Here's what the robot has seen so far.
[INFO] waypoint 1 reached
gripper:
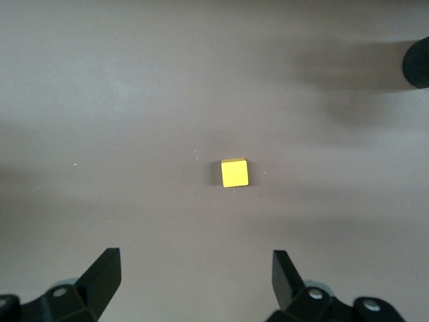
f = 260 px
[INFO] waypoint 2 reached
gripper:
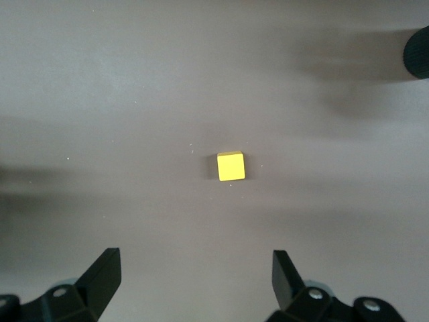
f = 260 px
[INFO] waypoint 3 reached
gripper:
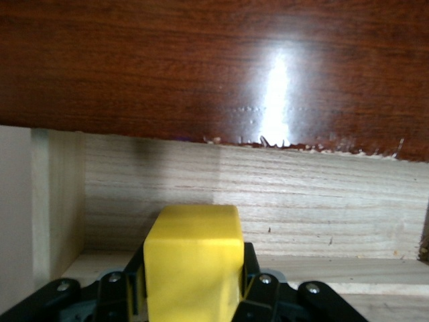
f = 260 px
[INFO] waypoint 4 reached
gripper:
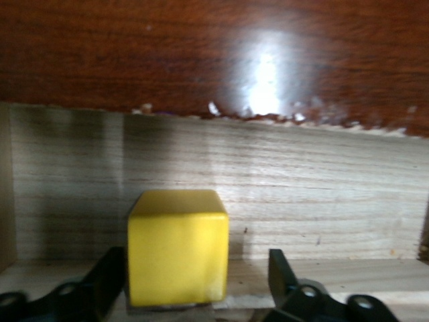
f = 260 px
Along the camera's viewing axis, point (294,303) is 9.9 cm out.
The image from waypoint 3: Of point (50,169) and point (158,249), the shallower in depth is point (158,249).
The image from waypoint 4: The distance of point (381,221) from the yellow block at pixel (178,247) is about 16.3 cm.
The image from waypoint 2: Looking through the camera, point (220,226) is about 57.4 cm away.
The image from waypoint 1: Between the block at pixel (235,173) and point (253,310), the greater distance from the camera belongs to point (253,310).
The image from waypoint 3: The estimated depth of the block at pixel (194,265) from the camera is 13.0 cm.
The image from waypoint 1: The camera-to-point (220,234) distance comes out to 58.1 cm.
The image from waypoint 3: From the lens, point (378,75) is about 12.3 cm away.
